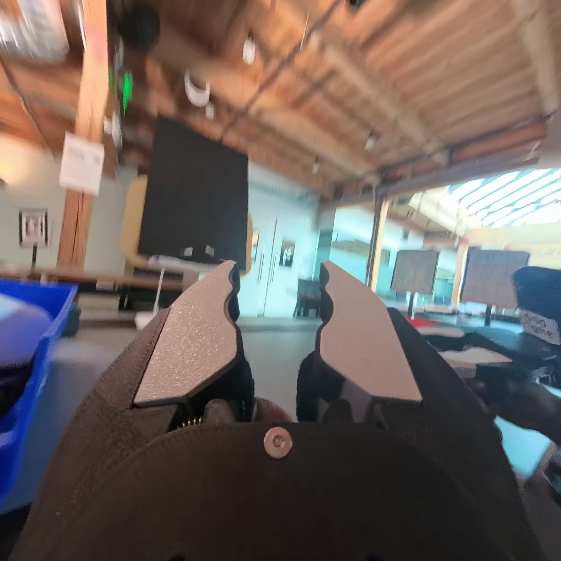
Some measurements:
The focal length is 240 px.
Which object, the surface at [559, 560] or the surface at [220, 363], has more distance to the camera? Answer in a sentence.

The surface at [559, 560] is the farther one.

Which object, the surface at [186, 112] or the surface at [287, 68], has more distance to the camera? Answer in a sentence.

The surface at [186, 112] is the farther one.

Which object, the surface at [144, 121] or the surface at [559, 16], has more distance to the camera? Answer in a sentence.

The surface at [144, 121] is the farther one.

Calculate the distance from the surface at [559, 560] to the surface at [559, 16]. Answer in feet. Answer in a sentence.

It's about 12.4 feet.

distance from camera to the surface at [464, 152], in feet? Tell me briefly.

Approximately 12.6 feet.

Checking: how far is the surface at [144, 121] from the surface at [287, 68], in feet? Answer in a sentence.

It's about 10.1 feet.

